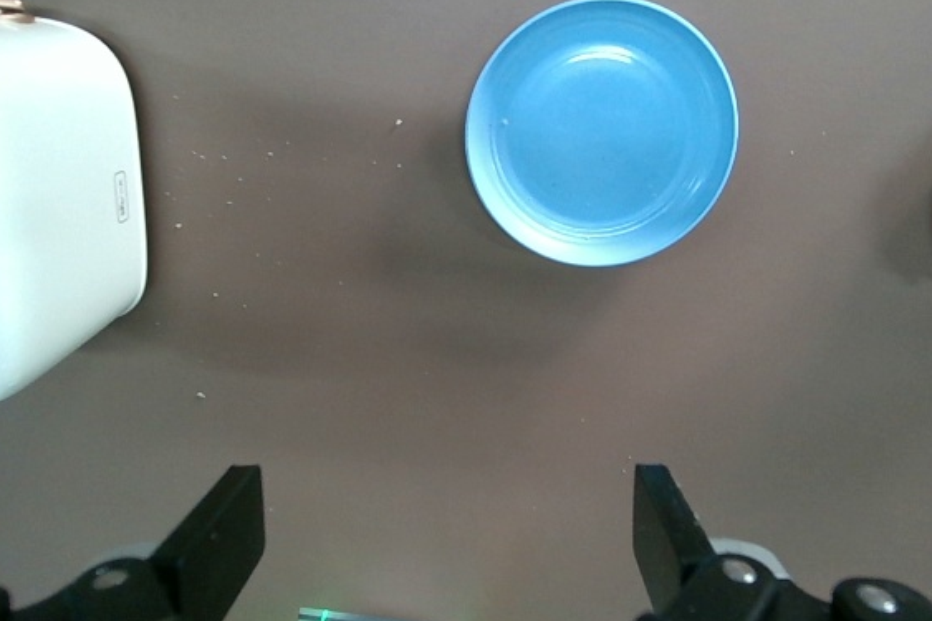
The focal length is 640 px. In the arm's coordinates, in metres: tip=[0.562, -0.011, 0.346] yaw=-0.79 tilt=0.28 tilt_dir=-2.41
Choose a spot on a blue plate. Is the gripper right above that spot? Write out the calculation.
Blue plate: at (605, 115)
Spot straight below the gripper: (481, 161)
Error right in the image ~ 0.092 m
Error up in the image ~ 0.031 m
Image right, in the arm's axes = (cos(yaw), sin(yaw)) = (cos(-0.79), sin(-0.79)) = (0.704, -0.710)
Image up, in the arm's axes = (-sin(yaw), cos(yaw)) = (0.710, 0.704)
Move = error right * image right + error up * image up = 0.092 * (0.704, -0.710) + 0.031 * (0.710, 0.704) = (0.087, -0.043) m
Target = tip + move = (0.562, -0.011) + (0.087, -0.043) = (0.649, -0.054) m
Distance to move = sqrt(0.087**2 + (-0.043)**2) = 0.097 m
Lined up (within 0.02 m)? 0.097 >= 0.02, so no
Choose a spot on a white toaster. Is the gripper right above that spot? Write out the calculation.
White toaster: at (48, 179)
Spot straight below the gripper: (481, 161)
Error right in the image ~ -0.257 m
Error up in the image ~ 0.019 m, ignoring height (the point only appears below the landing spot because of the viewpoint)
Image right, in the arm's axes = (cos(yaw), sin(yaw)) = (cos(-0.79), sin(-0.79)) = (0.704, -0.710)
Image up, in the arm's axes = (-sin(yaw), cos(yaw)) = (0.710, 0.704)
Move = error right * image right + error up * image up = -0.257 * (0.704, -0.710) + 0.019 * (0.710, 0.704) = (-0.167, 0.196) m
Target = tip + move = (0.562, -0.011) + (-0.167, 0.196) = (0.395, 0.185) m
Distance to move = sqrt((-0.167)**2 + 0.196**2) = 0.257 m
Lined up (within 0.02 m)? 0.257 >= 0.02, so no
